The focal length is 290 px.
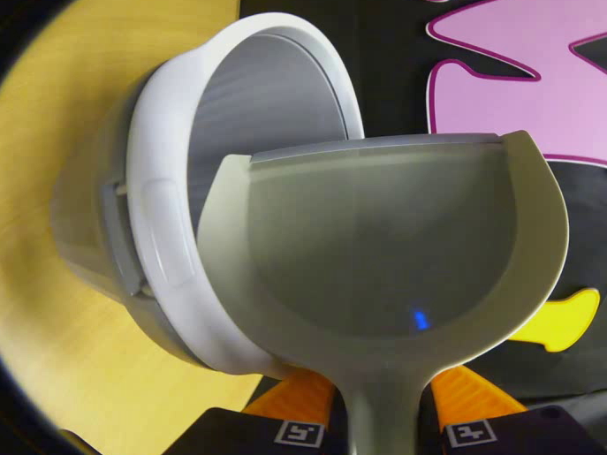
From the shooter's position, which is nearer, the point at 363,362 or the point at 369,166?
the point at 363,362

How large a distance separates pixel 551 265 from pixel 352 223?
10.7cm

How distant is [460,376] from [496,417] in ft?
0.112

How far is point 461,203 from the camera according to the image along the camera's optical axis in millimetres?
136

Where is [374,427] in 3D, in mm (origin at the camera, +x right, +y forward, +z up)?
(19, 76, -82)

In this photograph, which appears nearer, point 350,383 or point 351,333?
point 350,383

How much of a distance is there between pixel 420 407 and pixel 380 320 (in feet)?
0.199

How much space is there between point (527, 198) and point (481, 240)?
39 mm

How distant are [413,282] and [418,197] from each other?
53 mm

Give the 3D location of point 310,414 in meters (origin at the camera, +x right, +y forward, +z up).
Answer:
(-0.003, 0.077, -0.071)

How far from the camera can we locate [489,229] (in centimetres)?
12.7

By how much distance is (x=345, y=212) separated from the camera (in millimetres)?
158

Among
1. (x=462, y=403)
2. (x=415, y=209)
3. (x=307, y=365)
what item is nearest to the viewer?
(x=462, y=403)

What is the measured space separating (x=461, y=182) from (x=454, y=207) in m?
0.018

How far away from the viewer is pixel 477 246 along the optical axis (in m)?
0.127

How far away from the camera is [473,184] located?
13.6 centimetres

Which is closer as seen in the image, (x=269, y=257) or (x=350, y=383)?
(x=350, y=383)

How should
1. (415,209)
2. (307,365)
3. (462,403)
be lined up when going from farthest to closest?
(415,209) > (307,365) > (462,403)

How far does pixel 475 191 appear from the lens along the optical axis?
0.441 ft

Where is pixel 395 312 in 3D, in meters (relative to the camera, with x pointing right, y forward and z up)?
(0.045, 0.132, -0.049)

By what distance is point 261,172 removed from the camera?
186mm

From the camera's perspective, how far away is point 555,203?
9.4 centimetres

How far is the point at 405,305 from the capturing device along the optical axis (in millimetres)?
131
